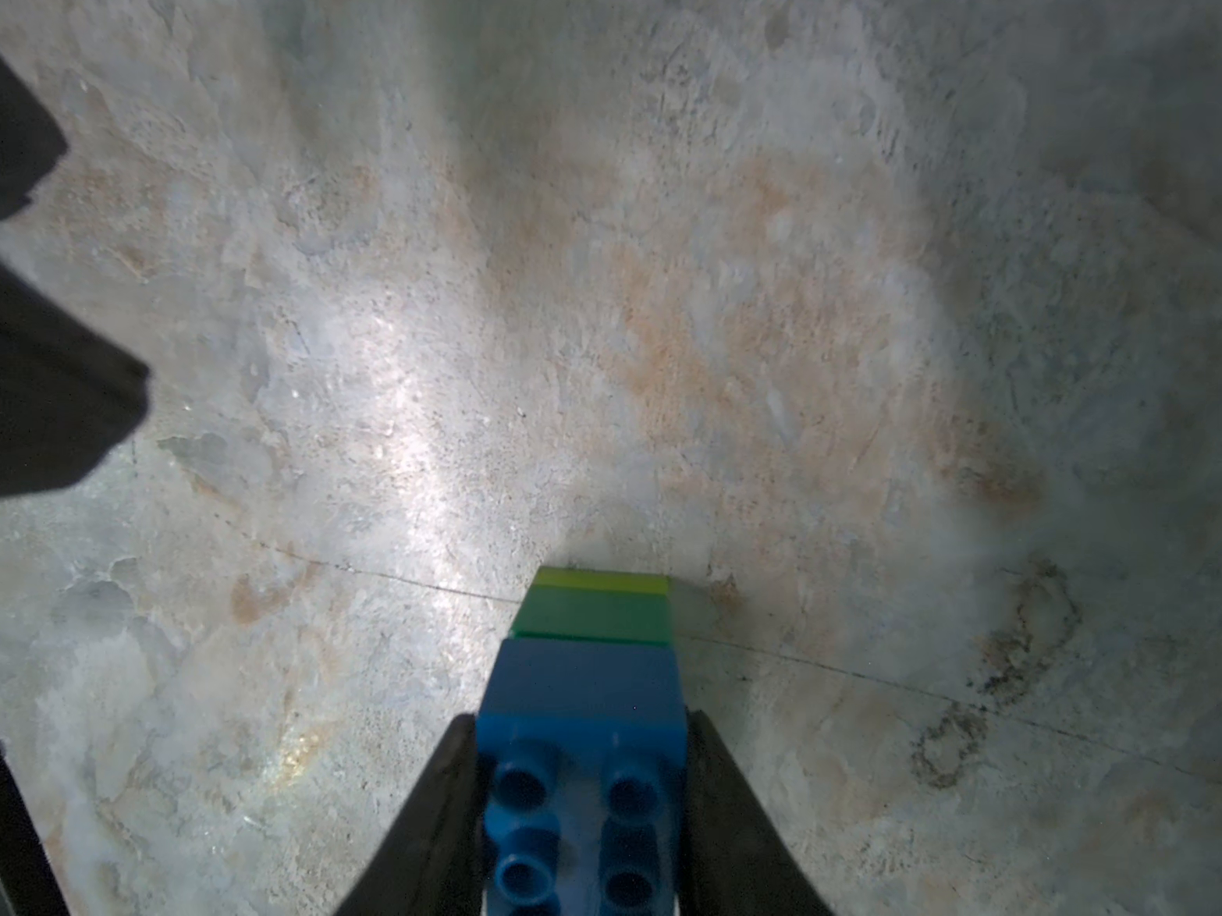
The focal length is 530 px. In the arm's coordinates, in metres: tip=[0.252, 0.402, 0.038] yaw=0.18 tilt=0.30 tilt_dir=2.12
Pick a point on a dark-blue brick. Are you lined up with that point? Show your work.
Dark-blue brick: pixel (583, 684)
Where the gripper would land: (571, 743)
Offset right in the image: about 0.002 m
Offset up in the image: about 0.012 m
Image right, in the arm's axes = (cos(yaw), sin(yaw)) = (cos(0.18), sin(0.18)) = (0.984, 0.179)
Image up, in the arm's axes = (-sin(yaw), cos(yaw)) = (-0.179, 0.984)
Move = offset right * image right + offset up * image up = 0.002 * (0.984, 0.179) + 0.012 * (-0.179, 0.984) = (0.000, 0.012) m
Goal = tip + move = (0.252, 0.402) + (0.000, 0.012) = (0.252, 0.414) m
Length of the move = sqrt(0.000^2 + 0.012^2) = 0.012 m
Lined up (within 0.02 m)? 0.012 < 0.02, so yes
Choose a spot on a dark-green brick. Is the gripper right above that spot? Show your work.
Dark-green brick: pixel (590, 615)
Where the gripper would land: (571, 743)
Offset right in the image: about 0.003 m
Offset up in the image: about 0.014 m
Image right, in the arm's axes = (cos(yaw), sin(yaw)) = (cos(0.18), sin(0.18)) = (0.984, 0.179)
Image up, in the arm's axes = (-sin(yaw), cos(yaw)) = (-0.179, 0.984)
Move = offset right * image right + offset up * image up = 0.003 * (0.984, 0.179) + 0.014 * (-0.179, 0.984) = (0.000, 0.014) m
Goal = tip + move = (0.252, 0.402) + (0.000, 0.014) = (0.252, 0.416) m
Length of the move = sqrt(0.000^2 + 0.014^2) = 0.014 m
Lined up (within 0.02 m)? 0.014 < 0.02, so yes
